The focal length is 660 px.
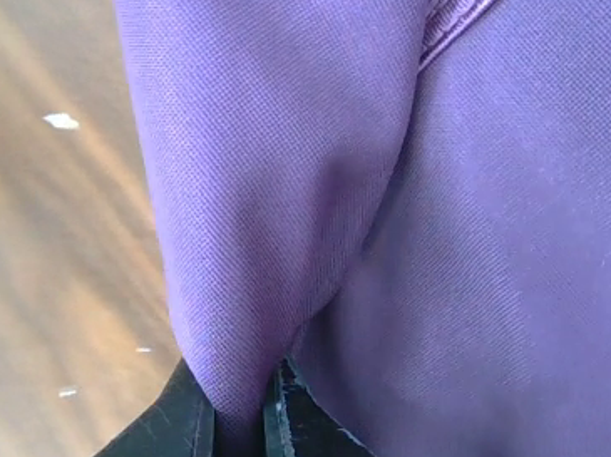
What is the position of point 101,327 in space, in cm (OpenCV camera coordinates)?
(-6.0, 2.9, 18.7)

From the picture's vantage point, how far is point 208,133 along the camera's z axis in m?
0.102

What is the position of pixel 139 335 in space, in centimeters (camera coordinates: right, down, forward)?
(-4.6, 3.0, 17.8)

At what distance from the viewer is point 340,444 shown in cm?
8.8

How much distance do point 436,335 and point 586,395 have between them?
0.026 m

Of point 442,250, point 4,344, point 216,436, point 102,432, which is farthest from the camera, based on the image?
point 4,344

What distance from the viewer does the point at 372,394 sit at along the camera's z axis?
0.130 m

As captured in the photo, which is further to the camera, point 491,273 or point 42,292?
point 42,292

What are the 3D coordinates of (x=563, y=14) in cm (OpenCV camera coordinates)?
(3.7, -3.1, 10.1)

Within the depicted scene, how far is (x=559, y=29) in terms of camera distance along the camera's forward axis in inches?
4.02

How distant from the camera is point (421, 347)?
0.403 ft

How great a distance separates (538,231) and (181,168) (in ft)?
0.190

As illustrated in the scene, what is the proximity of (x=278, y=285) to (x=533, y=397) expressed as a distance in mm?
49

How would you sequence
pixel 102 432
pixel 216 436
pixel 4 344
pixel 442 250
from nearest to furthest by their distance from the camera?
pixel 216 436
pixel 442 250
pixel 102 432
pixel 4 344

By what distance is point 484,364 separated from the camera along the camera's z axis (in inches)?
4.66

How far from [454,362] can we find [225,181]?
0.176 feet

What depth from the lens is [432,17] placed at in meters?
0.112

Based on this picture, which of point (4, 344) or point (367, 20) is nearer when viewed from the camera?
point (367, 20)

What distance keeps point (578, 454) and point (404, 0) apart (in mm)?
81

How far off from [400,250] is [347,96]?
0.030 m

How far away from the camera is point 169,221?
0.106 m

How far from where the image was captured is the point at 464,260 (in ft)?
0.380

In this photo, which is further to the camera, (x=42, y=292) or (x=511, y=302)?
(x=42, y=292)
